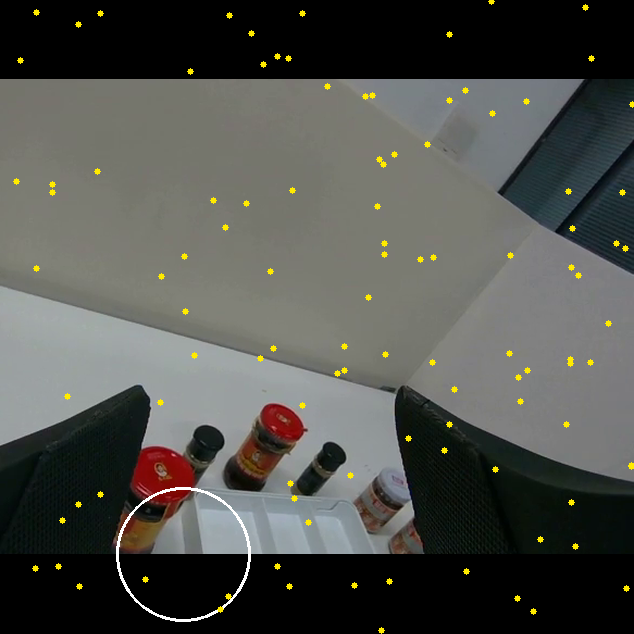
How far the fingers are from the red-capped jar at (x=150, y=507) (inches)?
11.9 inches
